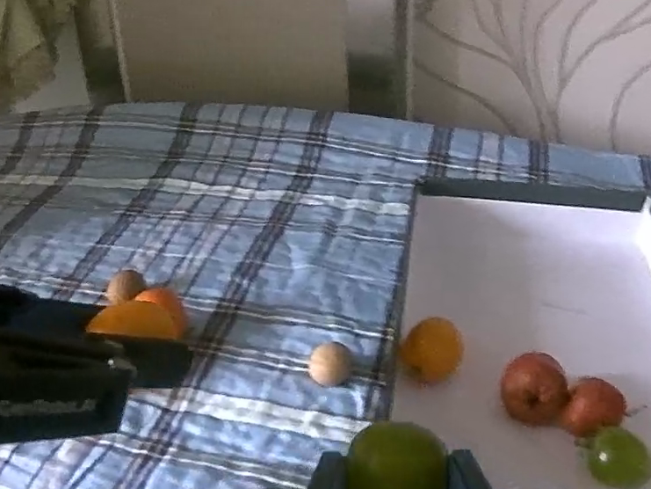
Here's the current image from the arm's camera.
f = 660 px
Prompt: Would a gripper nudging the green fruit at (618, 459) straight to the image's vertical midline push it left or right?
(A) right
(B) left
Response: B

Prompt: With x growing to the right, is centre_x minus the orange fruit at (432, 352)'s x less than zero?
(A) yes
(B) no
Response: A

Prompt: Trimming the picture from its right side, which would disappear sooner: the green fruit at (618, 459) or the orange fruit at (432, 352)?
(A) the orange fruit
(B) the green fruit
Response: B

